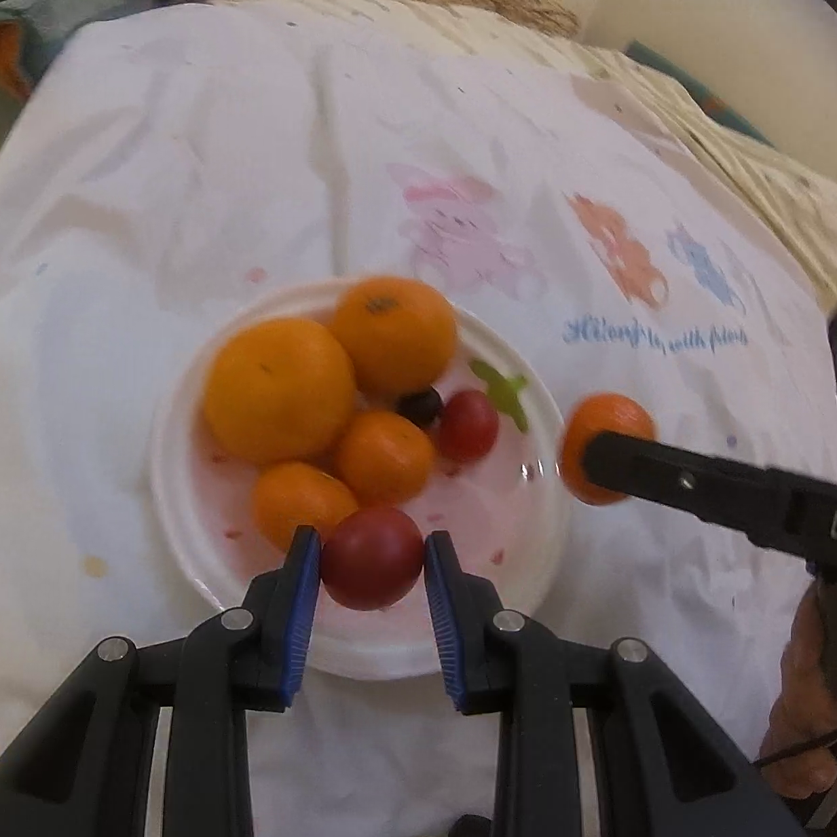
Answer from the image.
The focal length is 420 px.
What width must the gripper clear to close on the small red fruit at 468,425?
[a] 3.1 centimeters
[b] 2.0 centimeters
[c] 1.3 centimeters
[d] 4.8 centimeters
a

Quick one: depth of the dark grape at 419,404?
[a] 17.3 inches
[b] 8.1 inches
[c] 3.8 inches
b

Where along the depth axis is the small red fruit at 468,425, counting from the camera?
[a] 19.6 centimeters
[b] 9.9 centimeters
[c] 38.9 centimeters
a

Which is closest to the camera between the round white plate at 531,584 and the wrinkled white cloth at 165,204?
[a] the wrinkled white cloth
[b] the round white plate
b

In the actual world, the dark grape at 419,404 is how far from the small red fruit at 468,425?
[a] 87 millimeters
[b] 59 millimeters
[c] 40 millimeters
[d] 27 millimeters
d

